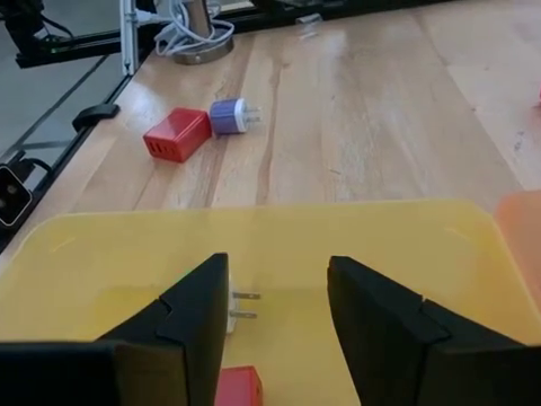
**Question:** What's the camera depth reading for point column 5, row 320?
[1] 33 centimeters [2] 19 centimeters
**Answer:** [2]

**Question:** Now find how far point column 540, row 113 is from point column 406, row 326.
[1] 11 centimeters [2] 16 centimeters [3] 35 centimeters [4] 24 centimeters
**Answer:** [3]

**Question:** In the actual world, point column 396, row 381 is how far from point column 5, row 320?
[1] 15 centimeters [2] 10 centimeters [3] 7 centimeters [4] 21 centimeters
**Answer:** [4]

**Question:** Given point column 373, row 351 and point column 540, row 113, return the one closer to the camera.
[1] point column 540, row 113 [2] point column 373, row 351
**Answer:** [2]

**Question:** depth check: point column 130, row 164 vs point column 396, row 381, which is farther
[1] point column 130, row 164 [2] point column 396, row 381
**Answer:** [1]

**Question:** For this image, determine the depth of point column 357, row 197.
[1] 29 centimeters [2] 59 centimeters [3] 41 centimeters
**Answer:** [1]

